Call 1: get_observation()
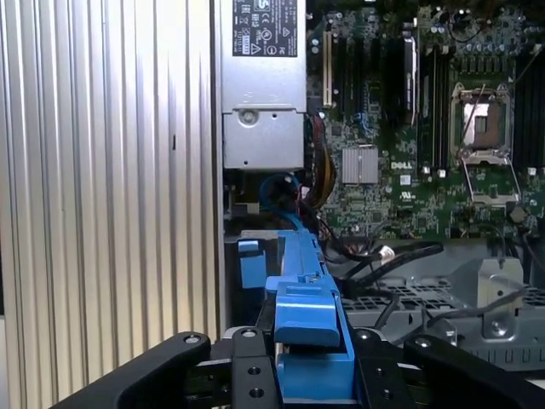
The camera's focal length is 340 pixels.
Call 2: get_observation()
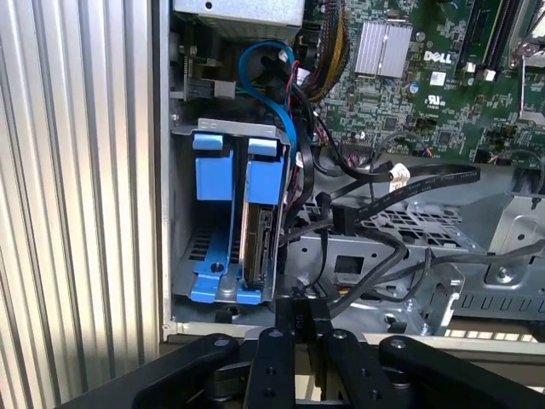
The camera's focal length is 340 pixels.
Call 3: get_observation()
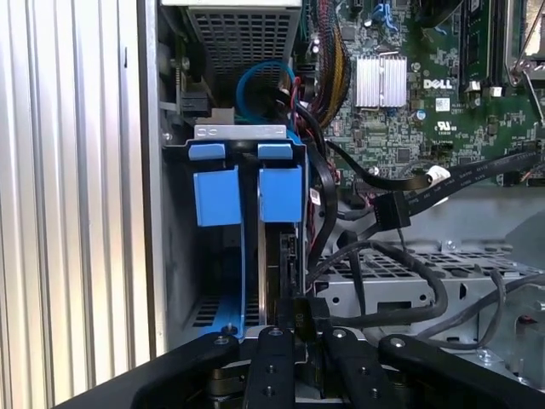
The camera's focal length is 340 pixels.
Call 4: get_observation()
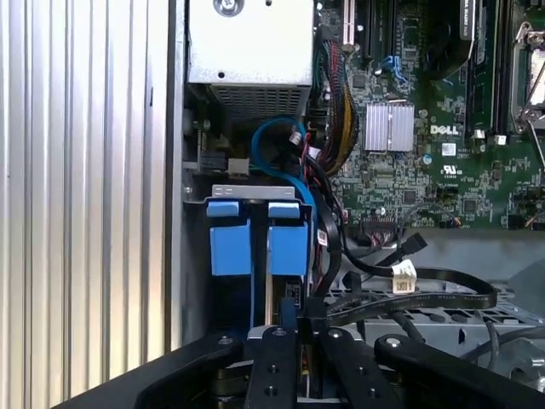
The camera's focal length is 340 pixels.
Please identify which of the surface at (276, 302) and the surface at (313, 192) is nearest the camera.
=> The surface at (276, 302).
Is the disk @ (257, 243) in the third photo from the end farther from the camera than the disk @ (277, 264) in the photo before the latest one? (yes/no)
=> Yes.
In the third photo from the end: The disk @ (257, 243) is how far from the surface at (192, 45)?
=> 0.126 m.
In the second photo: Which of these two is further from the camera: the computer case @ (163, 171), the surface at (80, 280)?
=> The surface at (80, 280).
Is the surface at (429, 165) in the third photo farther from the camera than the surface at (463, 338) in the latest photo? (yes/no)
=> Yes.
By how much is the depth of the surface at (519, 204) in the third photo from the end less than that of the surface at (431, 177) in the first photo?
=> 0.135 m.
